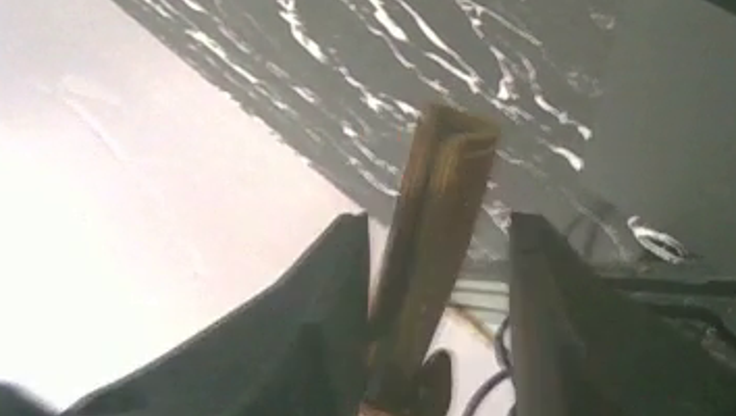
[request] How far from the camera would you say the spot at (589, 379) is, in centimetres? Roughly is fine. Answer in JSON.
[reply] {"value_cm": 8}
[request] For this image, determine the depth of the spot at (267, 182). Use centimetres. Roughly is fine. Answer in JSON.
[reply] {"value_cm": 83}
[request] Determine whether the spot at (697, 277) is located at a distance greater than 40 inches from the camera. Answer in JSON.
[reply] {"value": false}
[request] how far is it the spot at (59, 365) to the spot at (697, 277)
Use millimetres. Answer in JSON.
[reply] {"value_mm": 534}
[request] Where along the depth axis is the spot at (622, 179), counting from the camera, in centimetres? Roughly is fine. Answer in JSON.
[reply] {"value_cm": 35}
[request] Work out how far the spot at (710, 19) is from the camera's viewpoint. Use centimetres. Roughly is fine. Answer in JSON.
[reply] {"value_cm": 23}
